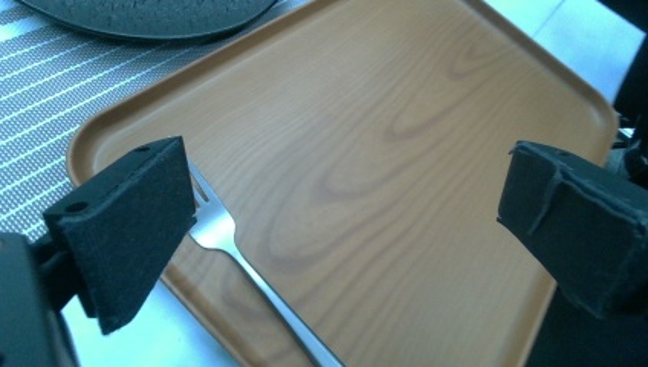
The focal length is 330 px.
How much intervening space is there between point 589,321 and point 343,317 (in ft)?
0.58

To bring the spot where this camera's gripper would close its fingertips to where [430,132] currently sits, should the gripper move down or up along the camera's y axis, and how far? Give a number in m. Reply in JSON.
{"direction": "up", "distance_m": 0.035}

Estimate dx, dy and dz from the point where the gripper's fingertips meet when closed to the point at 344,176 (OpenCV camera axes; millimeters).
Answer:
(9, 0, 110)

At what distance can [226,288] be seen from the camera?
0.17m

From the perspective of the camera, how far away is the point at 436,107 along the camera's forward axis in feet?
0.88

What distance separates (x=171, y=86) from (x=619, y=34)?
0.52m

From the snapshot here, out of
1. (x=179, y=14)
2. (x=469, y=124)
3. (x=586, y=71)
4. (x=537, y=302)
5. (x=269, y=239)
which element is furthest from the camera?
(x=586, y=71)

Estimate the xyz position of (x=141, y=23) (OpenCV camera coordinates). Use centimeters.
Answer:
(-12.0, -10.5, 21.6)

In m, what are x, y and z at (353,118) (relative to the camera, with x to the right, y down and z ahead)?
(0.021, -0.047, 0.240)

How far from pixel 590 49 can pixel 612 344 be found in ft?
1.08

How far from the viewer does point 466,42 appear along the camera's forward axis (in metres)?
0.32

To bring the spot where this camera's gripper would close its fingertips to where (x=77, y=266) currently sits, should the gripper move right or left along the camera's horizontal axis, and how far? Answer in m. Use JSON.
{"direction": "left", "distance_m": 0.049}

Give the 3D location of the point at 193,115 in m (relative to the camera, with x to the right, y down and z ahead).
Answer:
(-0.082, -0.043, 0.208)

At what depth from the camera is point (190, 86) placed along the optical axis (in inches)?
8.46

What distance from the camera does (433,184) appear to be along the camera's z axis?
234mm

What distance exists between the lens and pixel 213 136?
8.09 inches

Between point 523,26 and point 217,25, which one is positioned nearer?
point 217,25

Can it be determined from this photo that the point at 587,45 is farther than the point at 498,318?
Yes

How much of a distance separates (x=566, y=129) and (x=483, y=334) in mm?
213

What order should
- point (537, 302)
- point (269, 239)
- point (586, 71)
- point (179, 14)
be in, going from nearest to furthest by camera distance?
point (269, 239)
point (537, 302)
point (179, 14)
point (586, 71)

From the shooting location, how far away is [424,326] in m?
0.19

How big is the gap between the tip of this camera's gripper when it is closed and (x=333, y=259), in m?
0.10

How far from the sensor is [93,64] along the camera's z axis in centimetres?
20.9

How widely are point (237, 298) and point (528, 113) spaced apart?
285 millimetres

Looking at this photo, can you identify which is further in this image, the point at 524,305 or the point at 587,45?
the point at 587,45

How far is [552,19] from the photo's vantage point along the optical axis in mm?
388

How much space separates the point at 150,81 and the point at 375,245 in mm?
178
